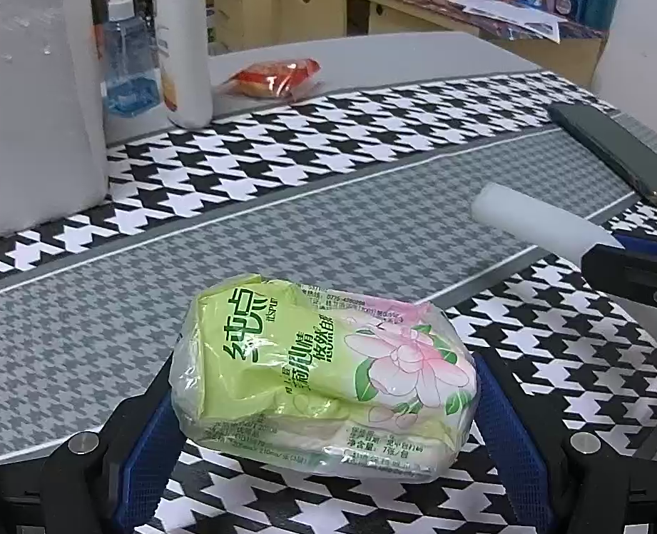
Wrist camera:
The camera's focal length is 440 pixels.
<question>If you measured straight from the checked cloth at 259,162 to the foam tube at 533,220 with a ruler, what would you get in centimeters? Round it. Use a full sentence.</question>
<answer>The direct distance between the checked cloth at 259,162 and the foam tube at 533,220 works out to 19cm.</answer>
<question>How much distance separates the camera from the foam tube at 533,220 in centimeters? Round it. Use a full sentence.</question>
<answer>The photo places the foam tube at 533,220 at a depth of 17cm.</answer>
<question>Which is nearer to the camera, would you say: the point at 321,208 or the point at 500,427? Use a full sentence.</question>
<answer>Weighing the point at 321,208 against the point at 500,427 for camera distance, the nearer is the point at 500,427.</answer>
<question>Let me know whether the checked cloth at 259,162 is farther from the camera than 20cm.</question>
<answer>yes</answer>
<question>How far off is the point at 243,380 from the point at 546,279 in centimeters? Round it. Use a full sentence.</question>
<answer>The distance separating the point at 546,279 and the point at 243,380 is roughly 19cm.</answer>
